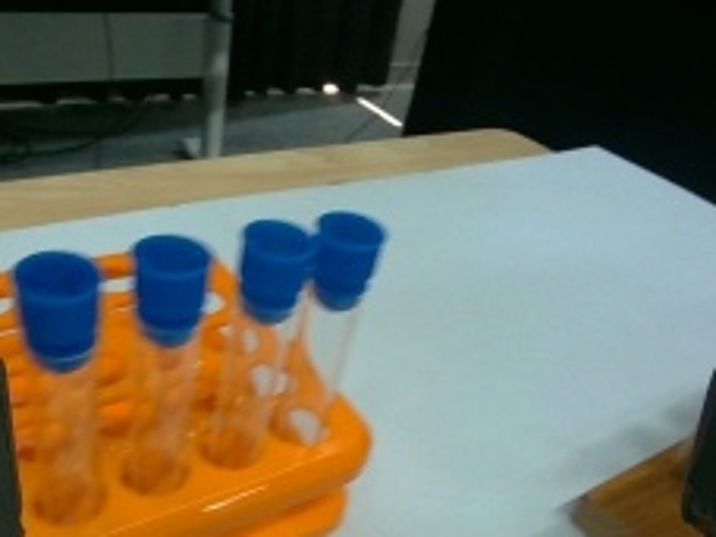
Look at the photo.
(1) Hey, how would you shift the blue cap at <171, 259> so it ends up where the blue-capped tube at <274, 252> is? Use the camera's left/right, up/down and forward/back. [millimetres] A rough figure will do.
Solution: 20 to the right; 3 up; 8 forward
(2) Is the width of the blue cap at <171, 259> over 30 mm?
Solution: No
